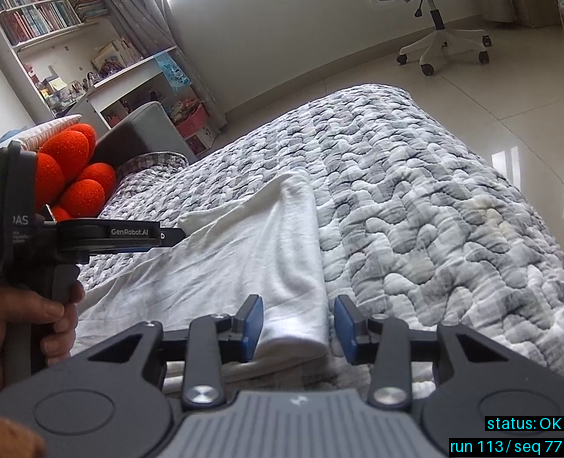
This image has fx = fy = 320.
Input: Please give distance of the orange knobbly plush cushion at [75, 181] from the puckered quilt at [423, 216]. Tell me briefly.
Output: Somewhere around 82.6 cm.
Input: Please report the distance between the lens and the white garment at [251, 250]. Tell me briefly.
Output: Maybe 22.8 cm.
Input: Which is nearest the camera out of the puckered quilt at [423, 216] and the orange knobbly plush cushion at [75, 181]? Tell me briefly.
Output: Looks like the puckered quilt.
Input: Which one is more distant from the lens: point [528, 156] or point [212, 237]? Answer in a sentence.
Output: It would be point [528, 156].
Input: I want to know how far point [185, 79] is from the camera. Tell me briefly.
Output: 177.6 cm, roughly.
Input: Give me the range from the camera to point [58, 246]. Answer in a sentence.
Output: I'd estimate 18.4 cm.
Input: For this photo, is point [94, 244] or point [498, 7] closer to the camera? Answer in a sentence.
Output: Point [94, 244] is closest.
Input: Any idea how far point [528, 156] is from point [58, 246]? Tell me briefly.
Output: Somewhere around 98.8 cm.
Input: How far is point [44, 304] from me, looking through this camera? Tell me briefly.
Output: Roughly 17.3 cm from the viewpoint.
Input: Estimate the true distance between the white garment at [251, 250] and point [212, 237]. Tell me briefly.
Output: ~5.5 cm
